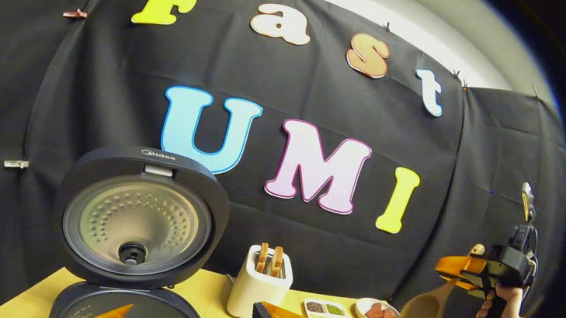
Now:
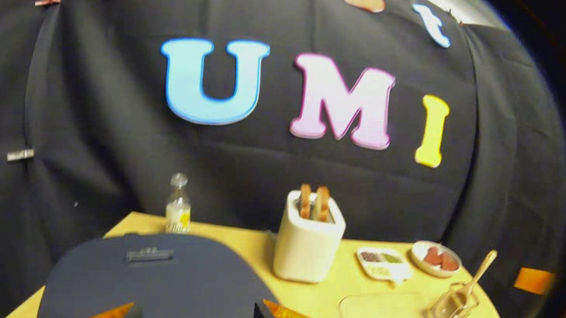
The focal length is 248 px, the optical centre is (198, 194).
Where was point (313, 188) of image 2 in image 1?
[271, 246]
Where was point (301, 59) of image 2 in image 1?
[288, 124]
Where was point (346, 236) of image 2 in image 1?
[294, 288]
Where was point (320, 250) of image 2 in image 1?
[270, 296]
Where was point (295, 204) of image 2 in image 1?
[253, 256]
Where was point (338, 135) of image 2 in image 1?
[307, 198]
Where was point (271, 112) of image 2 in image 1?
[250, 171]
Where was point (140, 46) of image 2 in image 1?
[147, 85]
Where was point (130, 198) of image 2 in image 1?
hidden
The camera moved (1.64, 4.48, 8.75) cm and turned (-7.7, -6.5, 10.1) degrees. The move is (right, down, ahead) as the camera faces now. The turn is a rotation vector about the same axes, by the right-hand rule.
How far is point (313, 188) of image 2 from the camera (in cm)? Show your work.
Same point in image 1: (271, 246)
Lens distortion: too large to triangulate
Estimated depth ≈ 73.8 cm
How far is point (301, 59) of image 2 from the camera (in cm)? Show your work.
Same point in image 1: (288, 124)
Lens distortion: too large to triangulate
Estimated depth ≈ 61.3 cm
